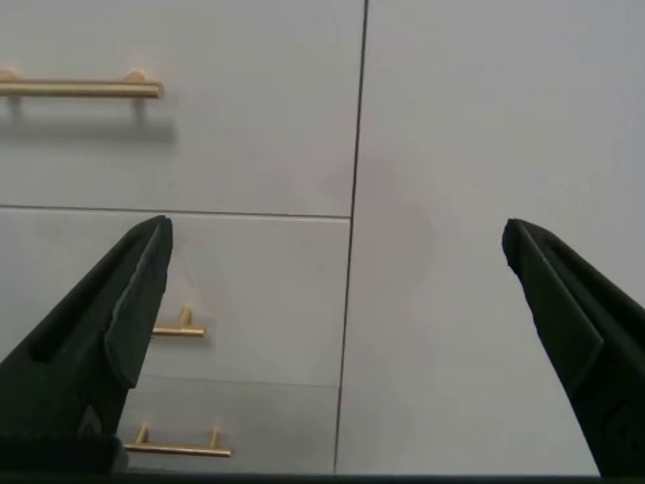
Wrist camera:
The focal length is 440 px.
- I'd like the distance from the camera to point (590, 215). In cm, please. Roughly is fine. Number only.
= 39
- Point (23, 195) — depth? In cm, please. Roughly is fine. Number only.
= 37
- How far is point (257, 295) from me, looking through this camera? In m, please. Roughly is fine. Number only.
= 0.45
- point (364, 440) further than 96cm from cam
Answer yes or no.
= no
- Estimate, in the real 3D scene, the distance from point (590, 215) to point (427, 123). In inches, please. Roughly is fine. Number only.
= 7
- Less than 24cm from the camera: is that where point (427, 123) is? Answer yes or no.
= no
